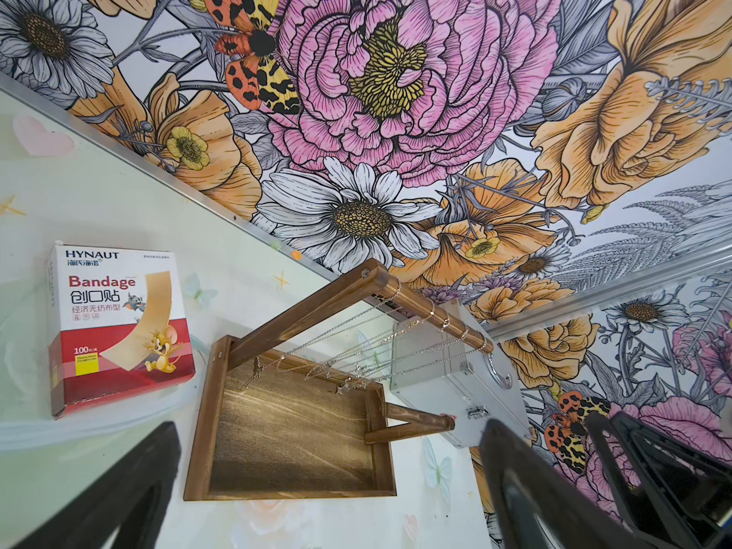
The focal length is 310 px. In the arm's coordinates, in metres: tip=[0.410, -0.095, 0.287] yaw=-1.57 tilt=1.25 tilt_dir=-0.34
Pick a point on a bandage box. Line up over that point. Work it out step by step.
Bandage box: at (119, 349)
Where the gripper would land: (92, 485)
Offset right in the image ≈ -0.025 m (measured parallel to the ground, though from here the point appears right of the landing spot)
Offset up in the image ≈ 0.092 m
Image right, in the arm's axes = (cos(yaw), sin(yaw)) = (cos(-1.57), sin(-1.57)) = (0.001, -1.000)
Image up, in the arm's axes = (-sin(yaw), cos(yaw)) = (1.000, 0.001)
Move = offset right × image right + offset up × image up = -0.025 × (0.001, -1.000) + 0.092 × (1.000, 0.001) = (0.092, 0.025) m
Goal = tip + move = (0.410, -0.095) + (0.092, 0.025) = (0.502, -0.070) m
Length of the move = √(0.092² + 0.025²) = 0.095 m
Lined up to begin with (within 0.02 m)? 0.095 ≥ 0.02, so no
